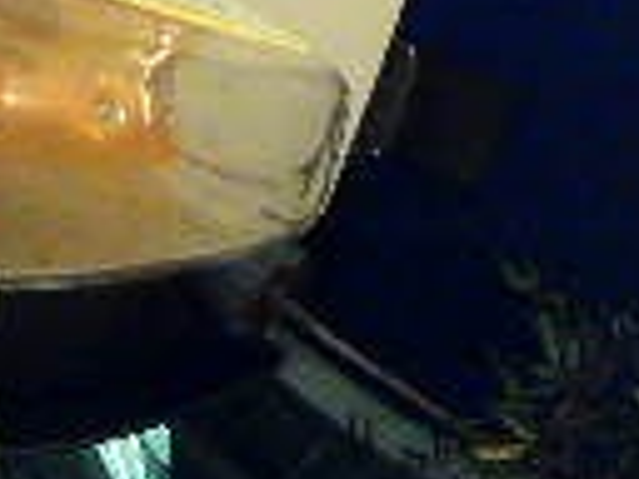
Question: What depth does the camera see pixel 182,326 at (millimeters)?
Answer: approximately 1786 mm

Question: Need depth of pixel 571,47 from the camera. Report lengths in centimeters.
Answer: approximately 103.9 cm

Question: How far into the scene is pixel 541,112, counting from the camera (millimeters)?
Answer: approximately 1214 mm

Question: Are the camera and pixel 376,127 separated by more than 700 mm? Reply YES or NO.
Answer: YES

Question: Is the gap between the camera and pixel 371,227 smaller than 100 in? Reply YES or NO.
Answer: YES

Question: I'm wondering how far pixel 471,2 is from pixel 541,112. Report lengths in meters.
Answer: approximately 0.498 m

